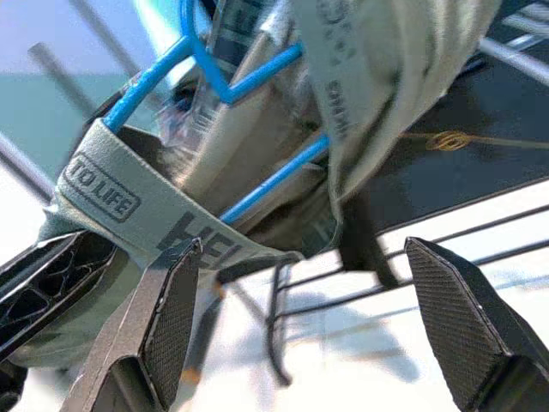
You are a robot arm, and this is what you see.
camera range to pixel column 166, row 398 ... 8.0 cm.
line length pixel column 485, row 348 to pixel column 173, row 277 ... 7.2 cm.
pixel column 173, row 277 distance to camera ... 8.7 cm.
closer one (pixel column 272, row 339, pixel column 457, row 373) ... Pixel column 457, row 373.
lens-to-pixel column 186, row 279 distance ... 9.6 cm.
